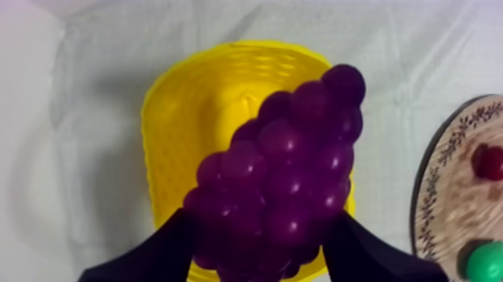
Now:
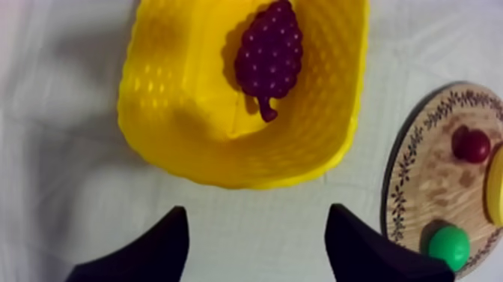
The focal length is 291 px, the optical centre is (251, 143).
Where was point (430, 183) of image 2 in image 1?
[457, 211]
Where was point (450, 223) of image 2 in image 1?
[485, 240]
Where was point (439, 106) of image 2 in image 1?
[451, 139]
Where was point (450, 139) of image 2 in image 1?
[470, 163]
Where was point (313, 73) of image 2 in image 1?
hidden
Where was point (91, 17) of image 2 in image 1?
[114, 152]
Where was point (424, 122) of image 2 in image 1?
[439, 160]
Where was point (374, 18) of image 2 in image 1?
[367, 75]
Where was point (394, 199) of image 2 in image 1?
[422, 240]
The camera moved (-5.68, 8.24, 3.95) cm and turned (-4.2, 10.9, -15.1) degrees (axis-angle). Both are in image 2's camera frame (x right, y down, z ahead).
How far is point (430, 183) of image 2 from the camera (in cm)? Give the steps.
Same point in image 1: (457, 211)
Lens distortion: too large to triangulate
Depth by eye ≈ 35.4 cm
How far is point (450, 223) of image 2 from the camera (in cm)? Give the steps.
Same point in image 1: (485, 240)
Lens distortion: too large to triangulate
Depth by eye ≈ 36.2 cm
